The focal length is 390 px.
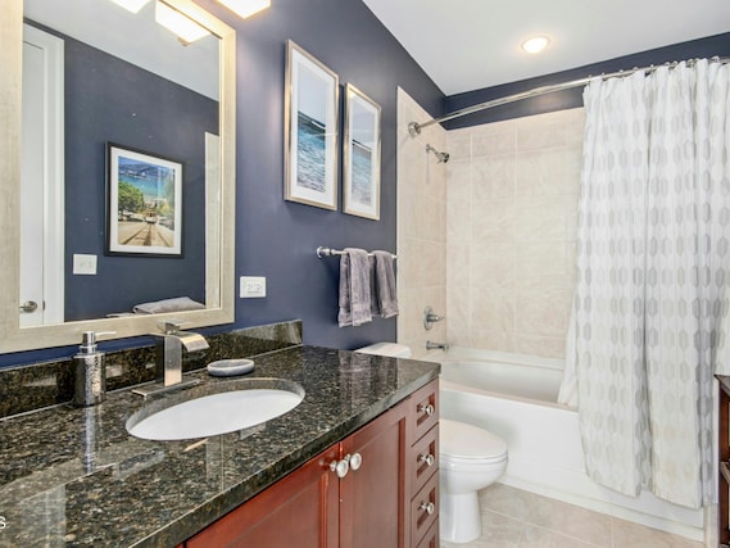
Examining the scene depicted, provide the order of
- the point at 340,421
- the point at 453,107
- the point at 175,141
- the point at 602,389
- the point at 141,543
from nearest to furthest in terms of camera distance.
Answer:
the point at 141,543 < the point at 340,421 < the point at 175,141 < the point at 602,389 < the point at 453,107

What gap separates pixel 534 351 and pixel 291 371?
2.13 m

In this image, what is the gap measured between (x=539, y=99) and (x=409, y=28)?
1.11 m

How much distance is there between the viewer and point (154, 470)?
0.59 m

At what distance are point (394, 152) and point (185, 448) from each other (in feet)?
6.55

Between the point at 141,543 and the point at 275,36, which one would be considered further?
the point at 275,36

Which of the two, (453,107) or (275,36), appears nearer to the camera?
(275,36)

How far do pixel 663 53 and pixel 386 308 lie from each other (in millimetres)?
2381

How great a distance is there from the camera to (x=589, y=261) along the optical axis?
78.1 inches

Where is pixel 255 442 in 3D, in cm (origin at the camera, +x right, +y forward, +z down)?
(-19, 70, 30)

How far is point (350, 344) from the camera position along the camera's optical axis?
1930mm

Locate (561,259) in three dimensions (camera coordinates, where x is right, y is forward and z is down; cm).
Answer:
(136, 265, -10)

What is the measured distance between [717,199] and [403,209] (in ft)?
5.05

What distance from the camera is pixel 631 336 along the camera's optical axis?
1.84m

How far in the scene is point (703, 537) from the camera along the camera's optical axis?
1.71 meters

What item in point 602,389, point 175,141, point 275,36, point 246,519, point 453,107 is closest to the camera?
point 246,519

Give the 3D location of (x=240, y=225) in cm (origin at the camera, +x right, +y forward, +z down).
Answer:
(-43, 134, -17)

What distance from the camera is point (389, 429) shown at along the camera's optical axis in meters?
0.99

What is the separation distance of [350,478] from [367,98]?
70.2 inches

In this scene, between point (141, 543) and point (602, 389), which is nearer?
point (141, 543)

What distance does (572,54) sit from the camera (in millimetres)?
2449

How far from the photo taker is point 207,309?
4.00ft

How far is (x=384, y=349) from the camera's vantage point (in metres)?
1.96
